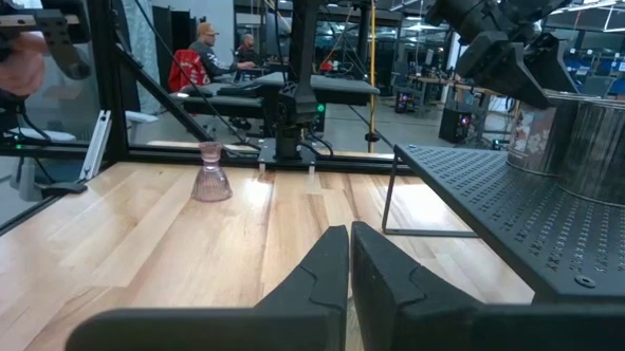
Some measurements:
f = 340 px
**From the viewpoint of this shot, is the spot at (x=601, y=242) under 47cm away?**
Yes.

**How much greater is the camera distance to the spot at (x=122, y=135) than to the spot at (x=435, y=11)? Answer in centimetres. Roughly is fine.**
25cm.

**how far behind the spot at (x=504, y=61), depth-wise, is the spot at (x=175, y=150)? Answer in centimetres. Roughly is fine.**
40cm.

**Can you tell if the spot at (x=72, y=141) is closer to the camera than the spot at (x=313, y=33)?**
No.

